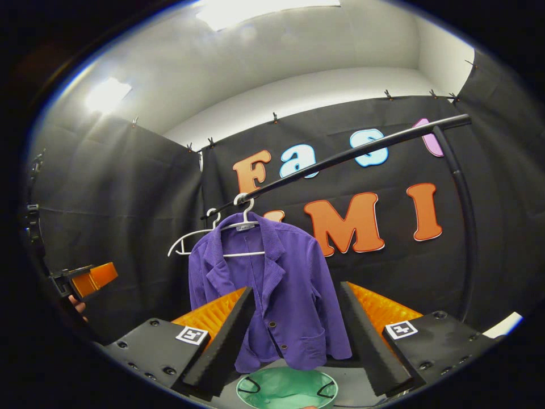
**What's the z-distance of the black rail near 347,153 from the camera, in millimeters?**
~285 mm

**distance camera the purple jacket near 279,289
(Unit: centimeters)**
~46.1 cm

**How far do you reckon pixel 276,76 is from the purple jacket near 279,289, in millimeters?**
~2668 mm

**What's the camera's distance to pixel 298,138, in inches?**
~42.9 in

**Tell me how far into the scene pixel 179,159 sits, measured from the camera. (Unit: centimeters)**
~131.8 cm

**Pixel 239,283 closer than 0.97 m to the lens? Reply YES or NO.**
YES

